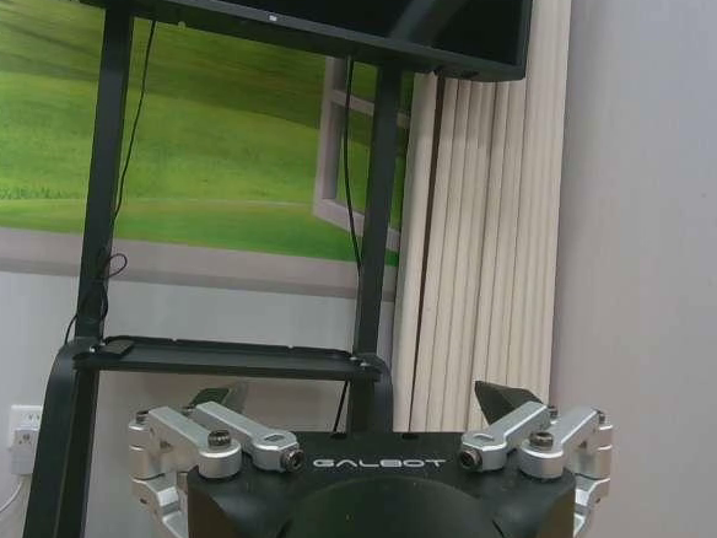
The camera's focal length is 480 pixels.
Check whether the distance from the camera to the point at (532,192) exceeds 240 centimetres. Answer: No
What's the z-distance of the TV stand seen at (92,276) from the camera? Answer: Approx. 80.6 centimetres
Give me the depth of the point at (171,319). Answer: Approx. 97.1 centimetres
i need the depth for the point at (701,30) Answer: Approx. 86.8 centimetres
Of the point at (474,280) and the point at (709,245), which one is farther from the camera? Answer: The point at (474,280)
From the camera, how far is the point at (22,31)? Answer: Approx. 87.5 centimetres
